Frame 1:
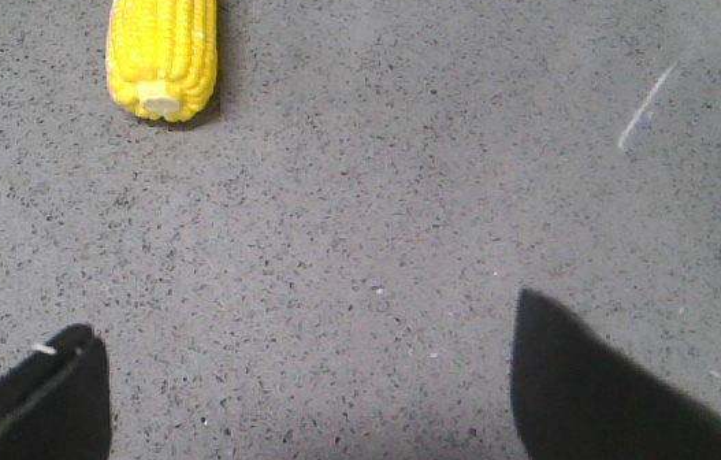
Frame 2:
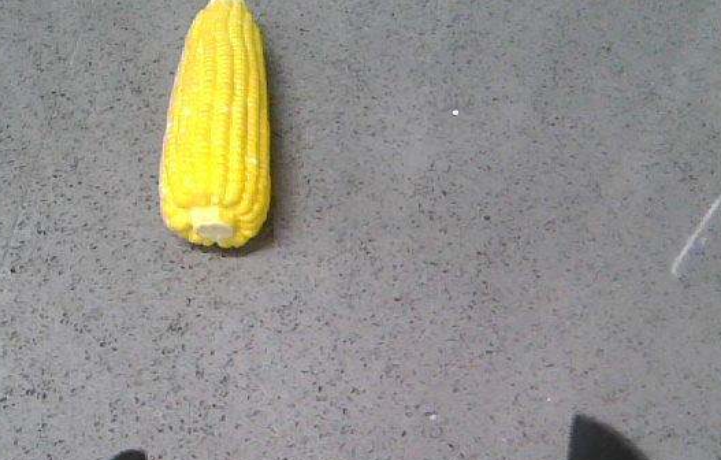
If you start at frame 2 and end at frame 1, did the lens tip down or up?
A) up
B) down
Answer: B
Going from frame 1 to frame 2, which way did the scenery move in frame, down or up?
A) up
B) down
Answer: B
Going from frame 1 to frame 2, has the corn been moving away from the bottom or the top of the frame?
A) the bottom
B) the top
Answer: B
